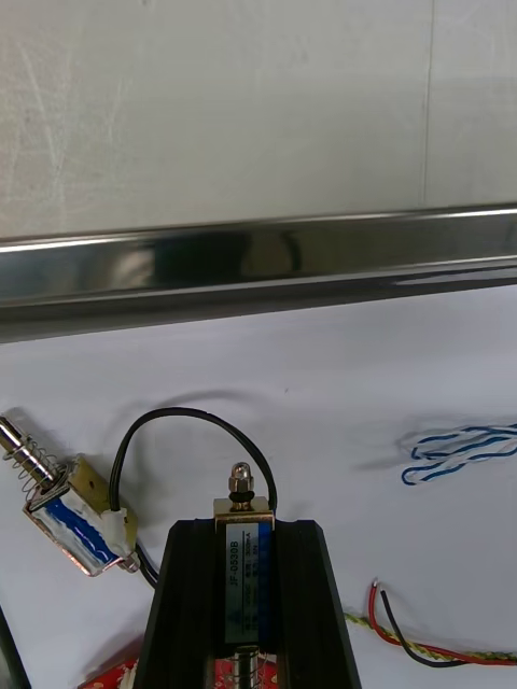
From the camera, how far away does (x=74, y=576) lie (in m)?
0.139

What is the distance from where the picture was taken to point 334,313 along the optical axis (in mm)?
121

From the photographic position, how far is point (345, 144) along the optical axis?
0.354ft

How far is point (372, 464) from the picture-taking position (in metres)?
0.141

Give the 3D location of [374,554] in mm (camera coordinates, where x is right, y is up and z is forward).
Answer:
(46, -81, 155)

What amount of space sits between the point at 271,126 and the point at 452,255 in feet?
0.175

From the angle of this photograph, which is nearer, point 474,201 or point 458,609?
point 474,201

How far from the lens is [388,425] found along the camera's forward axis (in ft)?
0.447

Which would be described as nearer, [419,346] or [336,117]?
[336,117]

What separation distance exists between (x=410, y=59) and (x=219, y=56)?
0.048 metres

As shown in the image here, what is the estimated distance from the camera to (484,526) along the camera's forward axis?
0.158 m

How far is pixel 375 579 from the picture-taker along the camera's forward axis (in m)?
0.159

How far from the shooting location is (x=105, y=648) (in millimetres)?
151

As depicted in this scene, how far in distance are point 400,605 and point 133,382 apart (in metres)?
0.140

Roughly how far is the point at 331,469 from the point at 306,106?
10.8 centimetres

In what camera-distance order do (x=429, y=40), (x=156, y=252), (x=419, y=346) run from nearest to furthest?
(x=156, y=252) → (x=429, y=40) → (x=419, y=346)

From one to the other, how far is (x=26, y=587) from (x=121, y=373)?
0.084 metres

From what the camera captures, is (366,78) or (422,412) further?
(422,412)

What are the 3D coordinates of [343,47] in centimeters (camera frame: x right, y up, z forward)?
(2.3, 6.9, 10.1)

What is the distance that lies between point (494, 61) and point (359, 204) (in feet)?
0.159

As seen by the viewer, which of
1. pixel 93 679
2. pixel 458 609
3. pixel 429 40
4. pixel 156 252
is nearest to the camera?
pixel 156 252

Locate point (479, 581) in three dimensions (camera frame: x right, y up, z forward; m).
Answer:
(0.093, -0.099, 0.168)

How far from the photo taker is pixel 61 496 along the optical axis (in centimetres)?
11.4
